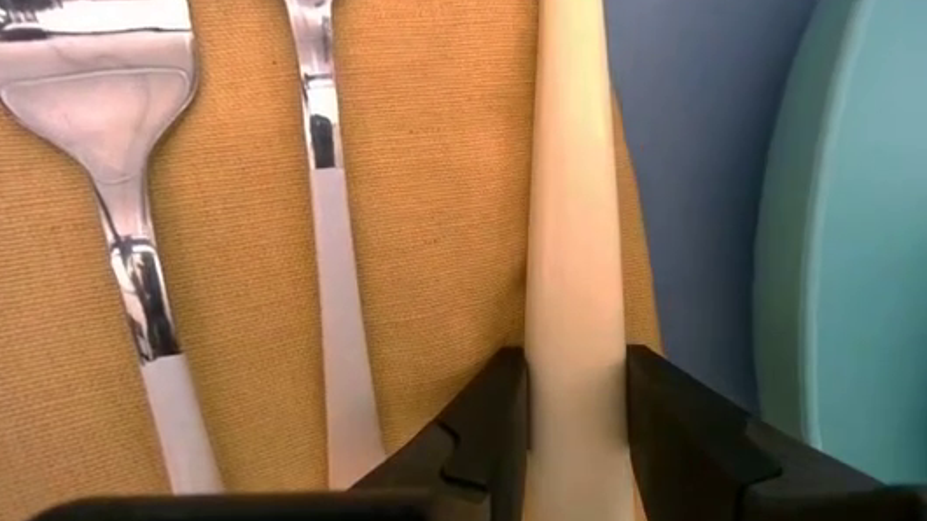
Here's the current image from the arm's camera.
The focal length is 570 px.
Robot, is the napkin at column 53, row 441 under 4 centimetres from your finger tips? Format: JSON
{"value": false}

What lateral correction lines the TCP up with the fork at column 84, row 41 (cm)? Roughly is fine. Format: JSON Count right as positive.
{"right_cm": -7}

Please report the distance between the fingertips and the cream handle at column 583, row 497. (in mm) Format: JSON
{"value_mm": 24}

